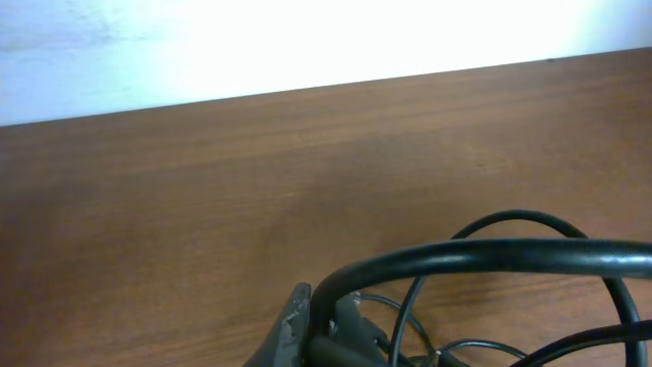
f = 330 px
Q: How far away from the viewer does the spot at x=474, y=276 sit in centimetres? Number only.
A: 37.4
Q: farther from camera: the spot at x=221, y=98 or the spot at x=538, y=224?
A: spot at x=221, y=98
Q: What distance is the spot at x=80, y=225 from the camera at in centimetres? Number only.
A: 42.0
Q: Camera-wise, the spot at x=172, y=248 or the spot at x=431, y=23, which is closer?
A: spot at x=172, y=248
Q: Give me the depth of the spot at x=133, y=210. Give it in centimetres. Number only.
A: 43.4
